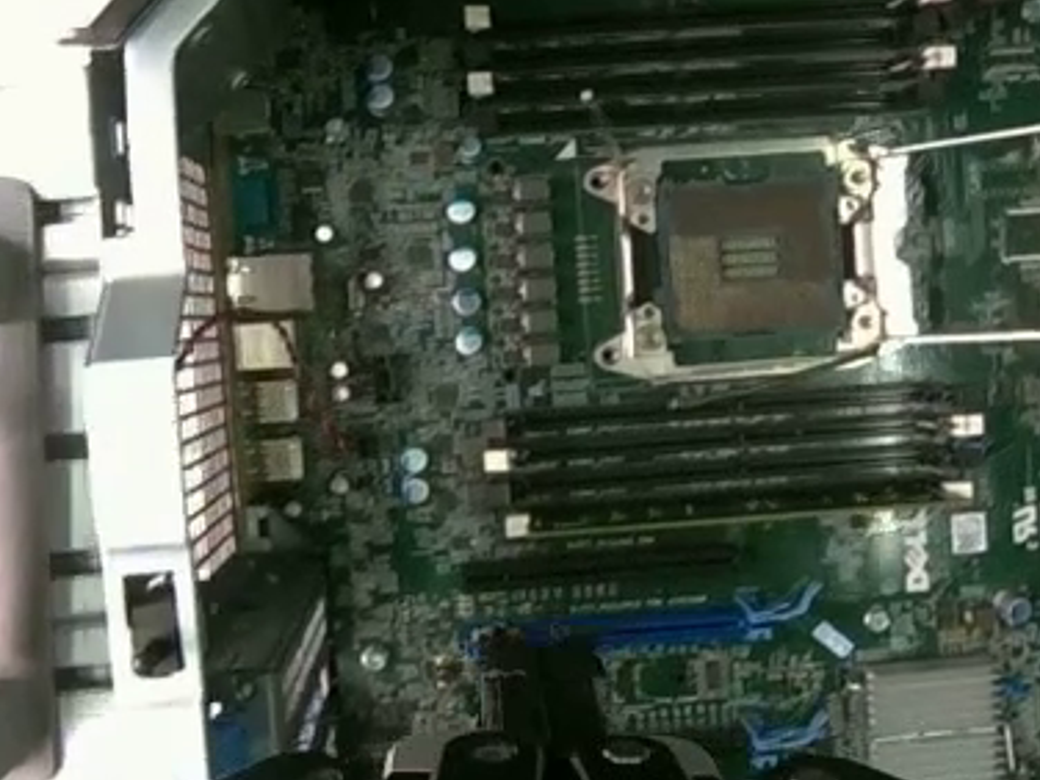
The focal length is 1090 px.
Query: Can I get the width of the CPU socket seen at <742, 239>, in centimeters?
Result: Roughly 8.0cm
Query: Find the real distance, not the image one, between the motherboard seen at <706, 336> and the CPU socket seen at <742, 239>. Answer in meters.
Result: Roughly 0.033m
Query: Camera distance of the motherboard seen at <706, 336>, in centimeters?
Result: Roughly 35.1cm
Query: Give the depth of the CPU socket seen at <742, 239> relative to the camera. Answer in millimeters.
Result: Roughly 349mm
